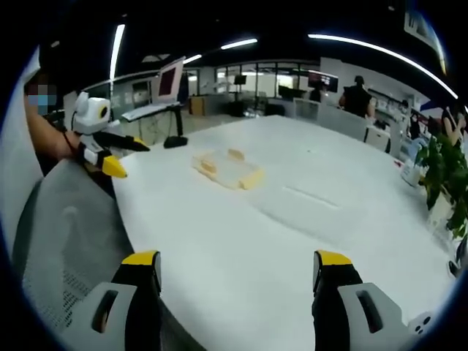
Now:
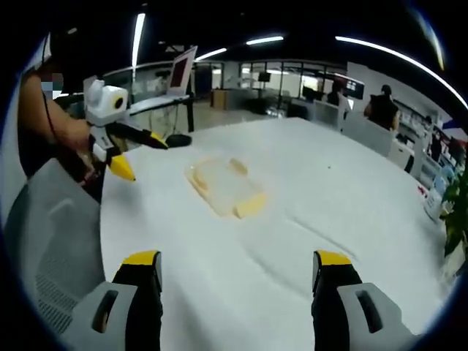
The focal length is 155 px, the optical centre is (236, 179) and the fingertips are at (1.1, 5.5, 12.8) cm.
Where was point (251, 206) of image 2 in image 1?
[253, 180]
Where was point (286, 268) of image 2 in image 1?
[293, 219]
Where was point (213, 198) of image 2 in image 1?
[220, 178]
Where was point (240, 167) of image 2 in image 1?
[237, 154]
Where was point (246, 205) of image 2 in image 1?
[249, 180]
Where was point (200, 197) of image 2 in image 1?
[208, 179]
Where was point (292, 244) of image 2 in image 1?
[293, 204]
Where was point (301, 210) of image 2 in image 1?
[294, 181]
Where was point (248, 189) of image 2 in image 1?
[248, 169]
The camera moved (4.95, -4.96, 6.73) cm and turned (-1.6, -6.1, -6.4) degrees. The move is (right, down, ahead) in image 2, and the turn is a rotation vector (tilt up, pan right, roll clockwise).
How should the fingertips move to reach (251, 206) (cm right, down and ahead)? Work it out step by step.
Same point in image 1: (253, 180)
Lens distortion: small
With the camera's turn undone = (253, 180) rotated by (1.6, 6.1, 6.4) degrees = (270, 179)
Disparity in y = 179 - 206 = -27 px
Pixels from centre = 179 - 179 = 0 px
Depth = (focal length · move down - pixels from centre · move ahead) / disparity = (155 · (-4.96) - 0 · 6.73) / (-27) = (-768.8 - 0) / (-27) = -768.8 / (-27) = 28.5 cm
Right of the camera = (x - centre x) · depth / focal length = (251 - 236) · 28.5 / 155 = 2.8 cm
Down from the camera = (y - centre y) · depth / focal length = (206 - 179) · 28.5 / 155 = 5.0 cm
Offset = (right, down, depth) - fingertips = (2.8, 5.0, 28.5) - (1.1, 5.5, 12.8) = (1.7, -0.5, 15.7) cm
Between the fingers? no
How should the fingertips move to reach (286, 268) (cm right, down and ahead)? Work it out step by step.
Same point in image 1: (293, 219)
Lens distortion: too large to triangulate
Depth by eye ≈ 18.4 cm
Right of the camera ≈ 6.9 cm
Down from the camera ≈ 12.3 cm
Offset = (right, down, depth) - fingertips = (6.9, 12.3, 18.4) - (1.1, 5.5, 12.8) = (5.8, 6.8, 5.6) cm
Between the fingers? no
